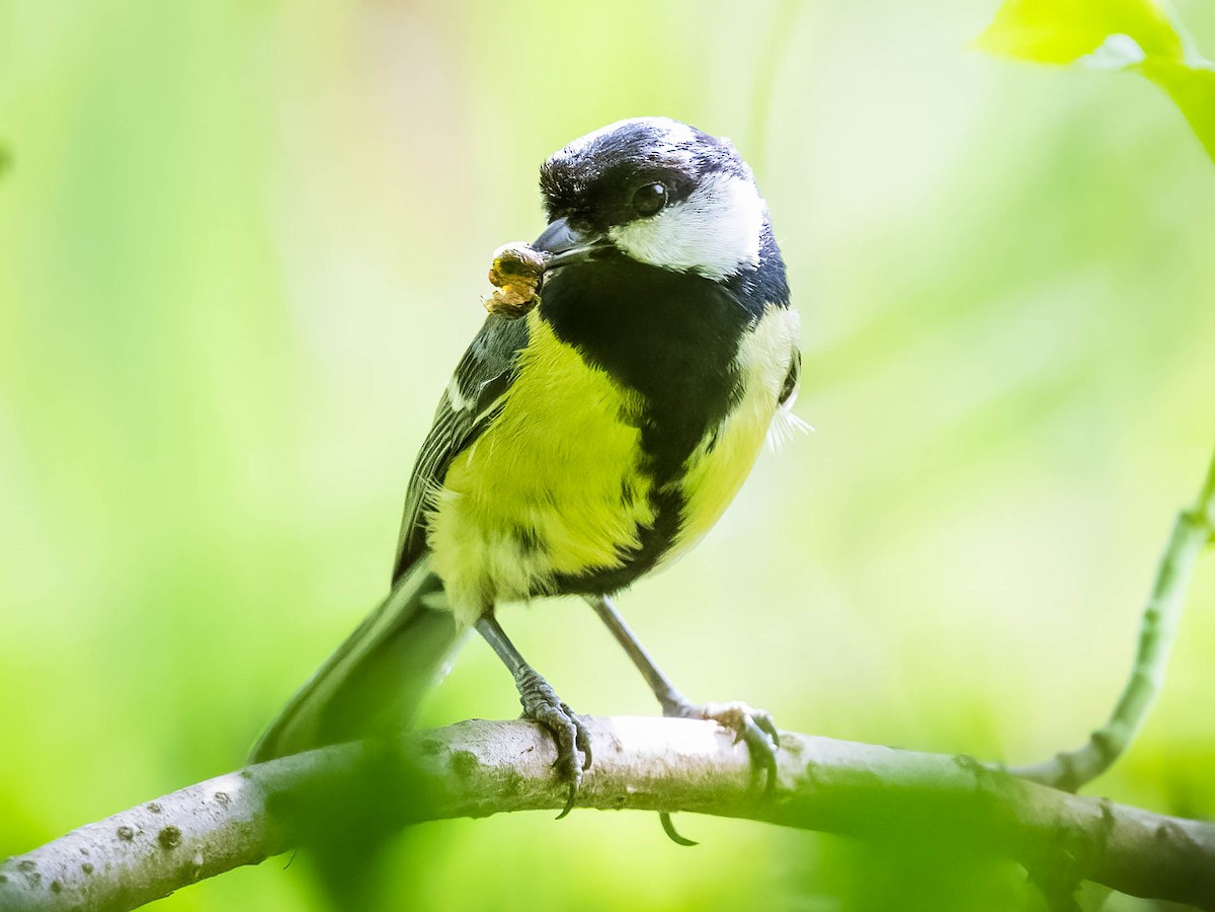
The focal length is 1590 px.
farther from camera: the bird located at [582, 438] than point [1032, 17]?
yes
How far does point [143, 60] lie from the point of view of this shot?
9.1 in
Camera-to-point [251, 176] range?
9.4 in
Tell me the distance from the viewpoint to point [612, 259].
7.9 in
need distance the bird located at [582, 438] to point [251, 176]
2.8 in
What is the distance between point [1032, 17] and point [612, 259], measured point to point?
2.4 in
